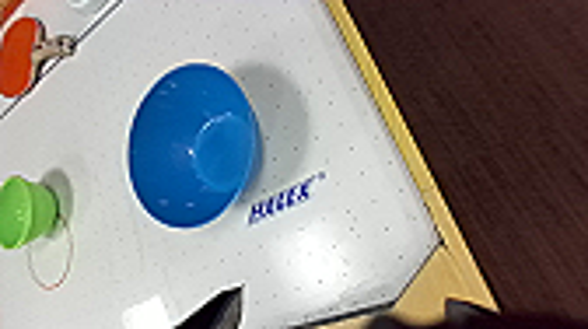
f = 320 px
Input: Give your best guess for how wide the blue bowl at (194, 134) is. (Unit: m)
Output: 0.136
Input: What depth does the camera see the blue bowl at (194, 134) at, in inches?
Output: 14.6
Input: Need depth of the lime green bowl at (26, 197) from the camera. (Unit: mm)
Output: 484
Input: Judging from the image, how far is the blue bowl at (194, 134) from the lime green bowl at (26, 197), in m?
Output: 0.326
